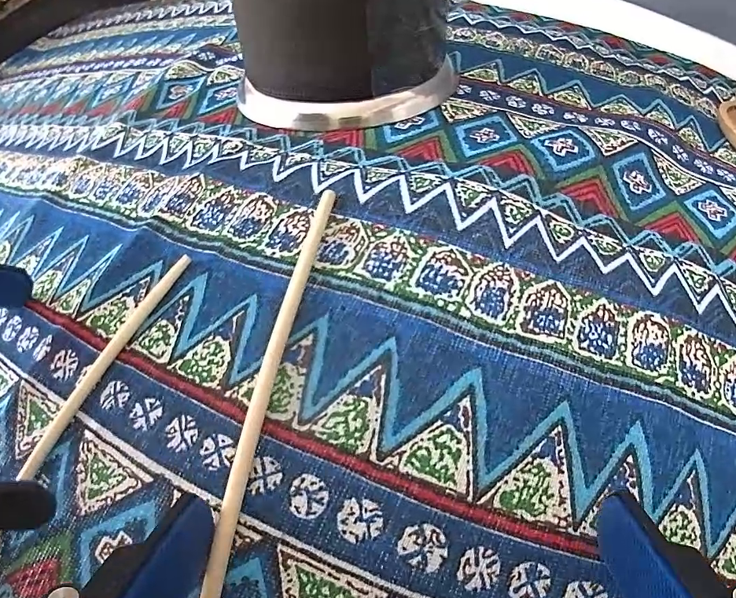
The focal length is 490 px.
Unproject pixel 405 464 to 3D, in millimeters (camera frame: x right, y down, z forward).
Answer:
(9, 42, 119)

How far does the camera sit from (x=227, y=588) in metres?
0.101

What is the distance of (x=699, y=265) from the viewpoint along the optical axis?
0.153 metres

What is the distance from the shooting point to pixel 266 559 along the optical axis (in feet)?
0.343

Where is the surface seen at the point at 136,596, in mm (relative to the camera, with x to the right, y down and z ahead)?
(-43, 51, 67)

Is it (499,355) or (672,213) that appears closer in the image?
(499,355)

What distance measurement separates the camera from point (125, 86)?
288 millimetres

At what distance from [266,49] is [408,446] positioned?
0.183 meters

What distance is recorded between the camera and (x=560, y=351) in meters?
0.136

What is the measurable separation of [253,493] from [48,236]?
16.5cm

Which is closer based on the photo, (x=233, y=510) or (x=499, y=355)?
(x=233, y=510)

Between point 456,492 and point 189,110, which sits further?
point 189,110

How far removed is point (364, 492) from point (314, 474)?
0.014 meters

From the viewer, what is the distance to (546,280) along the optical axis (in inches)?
6.03

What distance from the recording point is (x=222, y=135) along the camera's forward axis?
8.60 inches

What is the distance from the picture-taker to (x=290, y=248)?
0.169 metres

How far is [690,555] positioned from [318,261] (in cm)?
13.8

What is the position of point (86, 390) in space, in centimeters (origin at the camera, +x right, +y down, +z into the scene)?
(-9.3, 2.7, 13.9)

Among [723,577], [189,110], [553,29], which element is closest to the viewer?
[723,577]

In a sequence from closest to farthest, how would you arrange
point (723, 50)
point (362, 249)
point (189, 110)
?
point (362, 249) < point (189, 110) < point (723, 50)

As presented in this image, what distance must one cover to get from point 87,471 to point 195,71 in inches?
10.03

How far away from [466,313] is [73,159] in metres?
0.228

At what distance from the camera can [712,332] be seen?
0.136m
